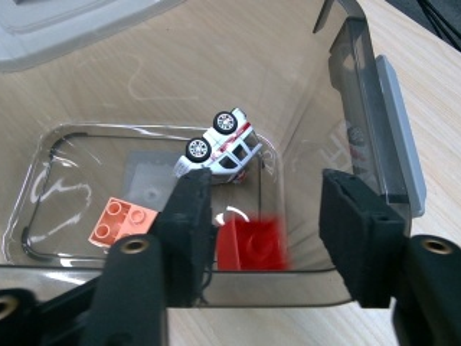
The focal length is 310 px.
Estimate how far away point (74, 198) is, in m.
0.235
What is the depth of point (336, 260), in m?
0.085
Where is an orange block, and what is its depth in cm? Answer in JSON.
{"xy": [127, 219], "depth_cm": 20.6}
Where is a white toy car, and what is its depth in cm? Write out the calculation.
Position in the image: (222, 150)
Edge pixels: (198, 137), (246, 164)
Size in the image = √((246 − 198)² + (164 − 137)²) = 55 px
Real size ≈ 3.8 cm
Depth = focal length × real size ÷ size in the image = 310 × 3.8 ÷ 55 = 21.4 cm
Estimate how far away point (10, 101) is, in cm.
27.0
